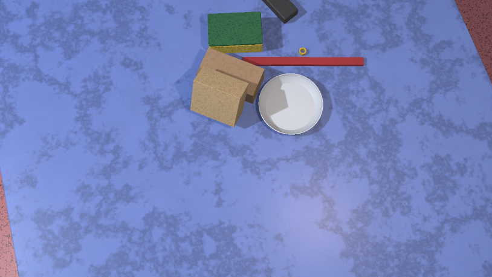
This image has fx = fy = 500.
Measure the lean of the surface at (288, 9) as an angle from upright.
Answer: 90°
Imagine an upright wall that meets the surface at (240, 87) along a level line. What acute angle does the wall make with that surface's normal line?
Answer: 27°
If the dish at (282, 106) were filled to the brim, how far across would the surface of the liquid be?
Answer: 0.115 metres
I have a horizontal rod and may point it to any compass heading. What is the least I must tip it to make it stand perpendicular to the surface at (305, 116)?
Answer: 90°
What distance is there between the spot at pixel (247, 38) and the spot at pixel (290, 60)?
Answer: 0.091 metres
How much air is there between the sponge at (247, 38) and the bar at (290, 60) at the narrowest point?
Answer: 0.011 metres
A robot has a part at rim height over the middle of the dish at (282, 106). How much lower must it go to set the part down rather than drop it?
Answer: 0.016 metres
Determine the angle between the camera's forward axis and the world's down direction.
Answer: 16°
